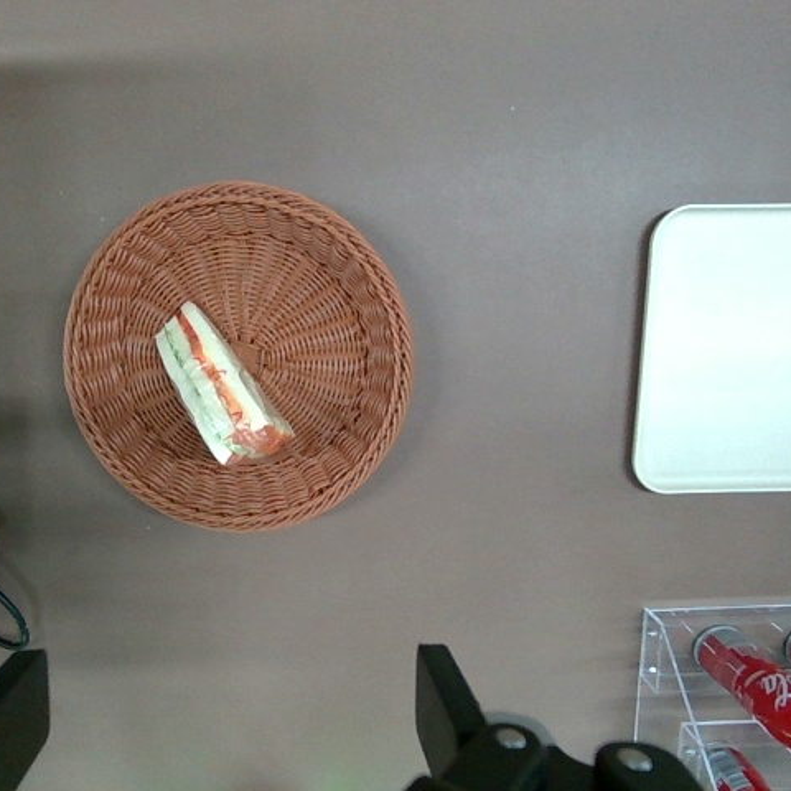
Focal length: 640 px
1. Give a pixel on the sandwich, and its distance along the optical axis in cm.
(219, 384), 50 cm
2. Where in the image can you see the round reddish-brown basket?
(124, 279)
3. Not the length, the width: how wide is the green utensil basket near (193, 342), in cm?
No green utensil basket in view, so I can't say.
4. how far away is the cream tray near (752, 348) from the camera in this shot
[cm]
roughly 59 cm
